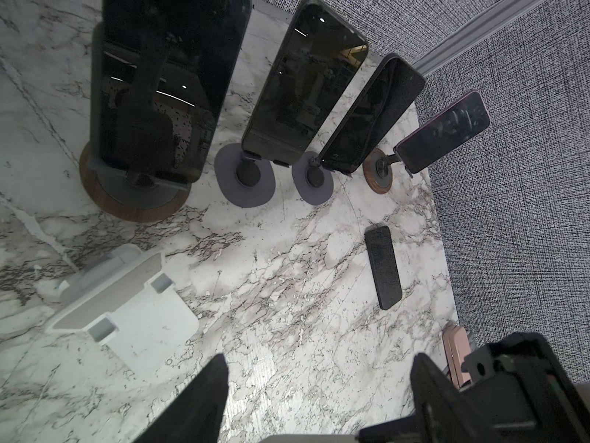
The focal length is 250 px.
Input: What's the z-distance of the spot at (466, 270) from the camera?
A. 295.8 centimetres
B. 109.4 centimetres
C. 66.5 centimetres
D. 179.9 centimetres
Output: C.
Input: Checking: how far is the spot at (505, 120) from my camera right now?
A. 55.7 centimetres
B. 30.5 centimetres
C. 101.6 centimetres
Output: A.
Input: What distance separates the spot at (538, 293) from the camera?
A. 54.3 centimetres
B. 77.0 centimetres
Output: A.
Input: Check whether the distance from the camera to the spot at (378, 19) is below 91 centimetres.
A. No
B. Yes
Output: B.
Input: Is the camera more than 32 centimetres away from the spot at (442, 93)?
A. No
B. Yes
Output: B.
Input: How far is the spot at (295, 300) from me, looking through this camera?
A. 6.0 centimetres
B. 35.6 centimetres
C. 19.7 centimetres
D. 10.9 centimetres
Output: B.
